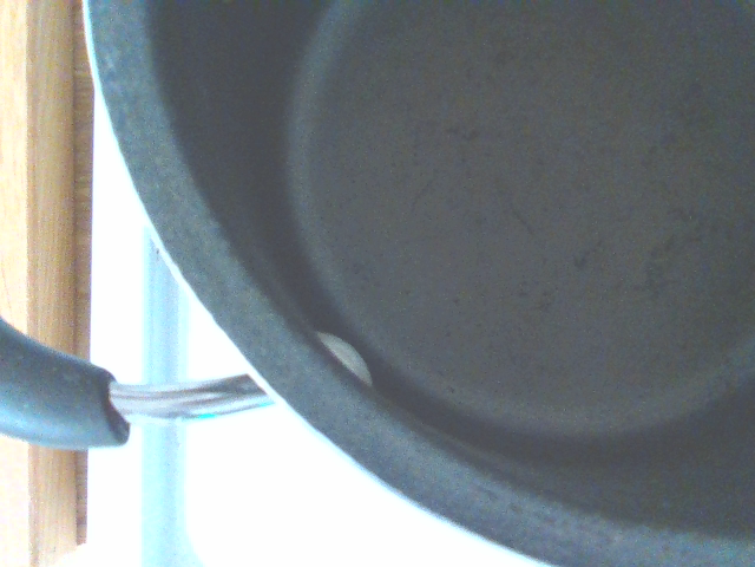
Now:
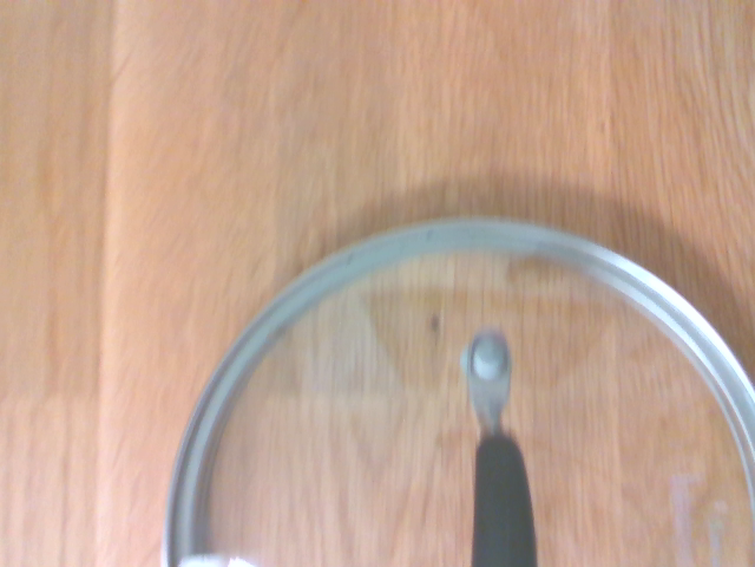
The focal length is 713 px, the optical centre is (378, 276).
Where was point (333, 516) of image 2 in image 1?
out of view
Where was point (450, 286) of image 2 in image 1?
out of view
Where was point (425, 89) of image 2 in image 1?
out of view
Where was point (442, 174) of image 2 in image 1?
out of view
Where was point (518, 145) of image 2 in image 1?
out of view
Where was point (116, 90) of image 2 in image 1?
out of view
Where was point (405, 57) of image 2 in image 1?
out of view
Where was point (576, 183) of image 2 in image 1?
out of view
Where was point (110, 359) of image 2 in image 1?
out of view
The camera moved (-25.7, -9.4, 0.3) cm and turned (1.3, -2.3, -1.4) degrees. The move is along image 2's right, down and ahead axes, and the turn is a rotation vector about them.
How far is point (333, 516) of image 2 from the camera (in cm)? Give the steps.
In image 1: out of view, so can't triangulate
Estimated depth ≈ 21.1 cm
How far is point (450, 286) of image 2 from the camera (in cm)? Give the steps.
In image 1: out of view, so can't triangulate
Estimated depth ≈ 21.3 cm
